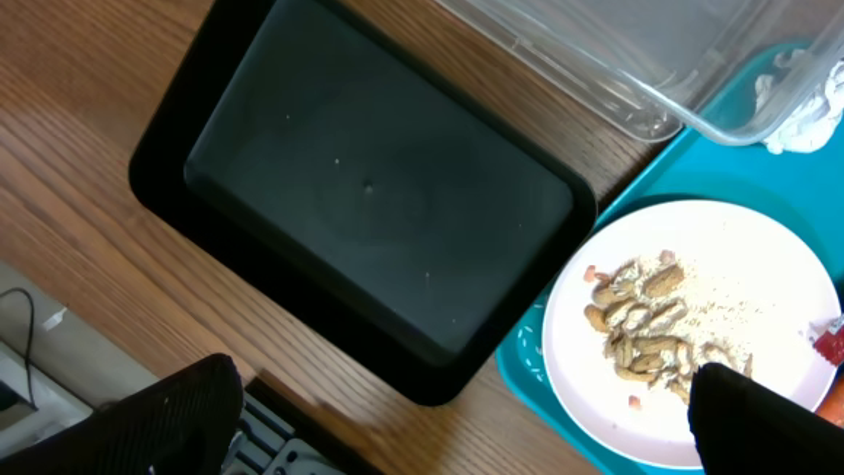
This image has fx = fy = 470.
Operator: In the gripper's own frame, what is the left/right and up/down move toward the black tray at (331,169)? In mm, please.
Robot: left: 97 mm / down: 48 mm
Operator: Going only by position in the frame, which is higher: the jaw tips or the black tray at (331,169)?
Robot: the black tray at (331,169)
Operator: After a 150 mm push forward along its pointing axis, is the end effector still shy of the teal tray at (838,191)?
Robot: yes
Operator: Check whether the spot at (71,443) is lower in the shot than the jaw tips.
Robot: yes
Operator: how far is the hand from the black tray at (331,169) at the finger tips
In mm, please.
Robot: around 268 mm
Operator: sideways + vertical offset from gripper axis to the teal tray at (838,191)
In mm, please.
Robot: right: 239 mm / down: 47 mm
